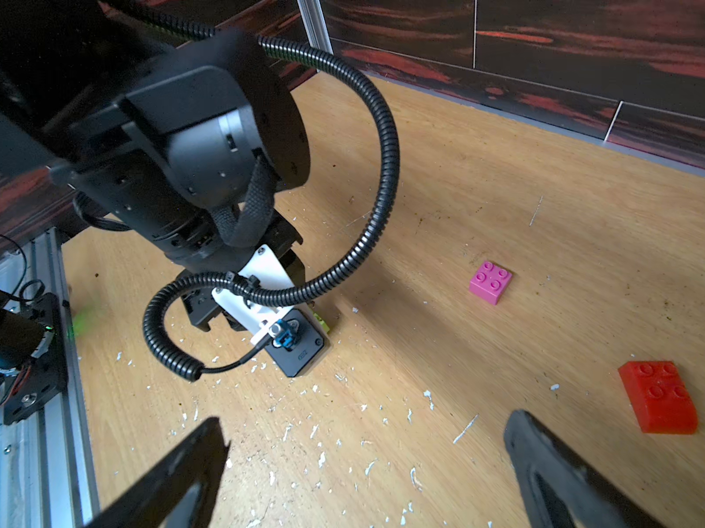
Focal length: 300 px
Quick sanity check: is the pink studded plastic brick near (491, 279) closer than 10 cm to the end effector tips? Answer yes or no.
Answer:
No.
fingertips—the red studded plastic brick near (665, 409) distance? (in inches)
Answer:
11 in.
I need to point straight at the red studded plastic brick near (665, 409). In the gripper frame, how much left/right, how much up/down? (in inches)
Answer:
9 in to the right; 4 in down.
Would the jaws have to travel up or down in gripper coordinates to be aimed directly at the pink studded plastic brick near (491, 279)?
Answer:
Down.
